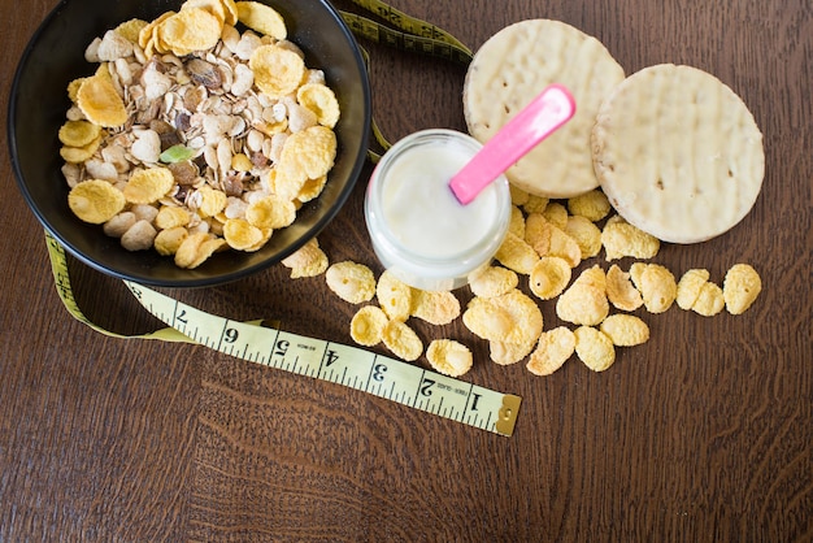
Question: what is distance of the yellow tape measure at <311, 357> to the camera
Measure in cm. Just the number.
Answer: 57.5

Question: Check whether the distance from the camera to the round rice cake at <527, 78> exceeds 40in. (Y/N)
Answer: N

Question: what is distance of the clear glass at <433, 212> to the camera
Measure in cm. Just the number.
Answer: 55.1

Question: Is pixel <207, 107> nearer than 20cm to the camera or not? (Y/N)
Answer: N

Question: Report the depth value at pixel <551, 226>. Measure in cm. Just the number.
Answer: 59.1

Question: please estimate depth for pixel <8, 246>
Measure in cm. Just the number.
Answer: 58.2

